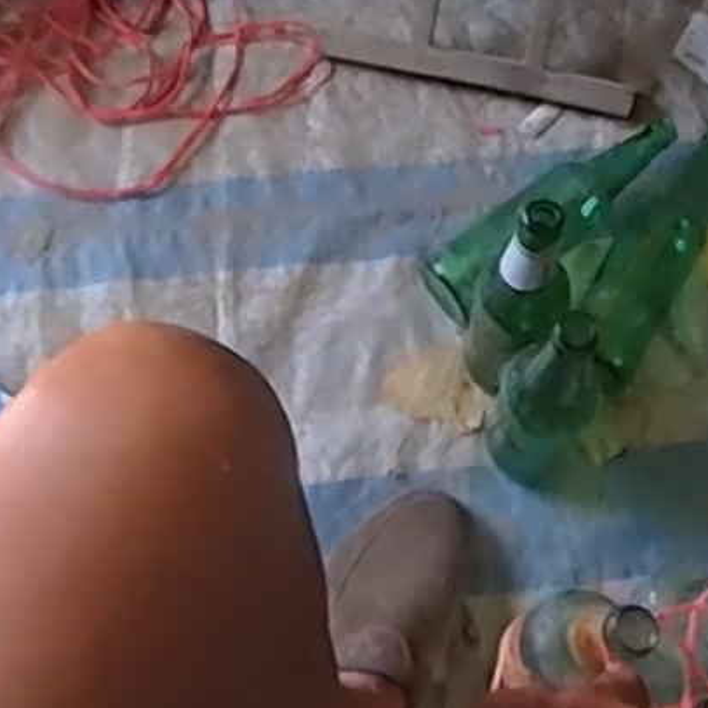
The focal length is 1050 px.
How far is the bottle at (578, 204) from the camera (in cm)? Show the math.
Edge pixels: (434, 298), (673, 127)
Physical size ≈ 26.1 cm
Size in pixels = √((673 − 434)² + (298 − 127)²) = 294 px
Distance from the camera = focal length × physical size ÷ size in pixels = 1050 × 26.1 ÷ 294 = 93.2 cm
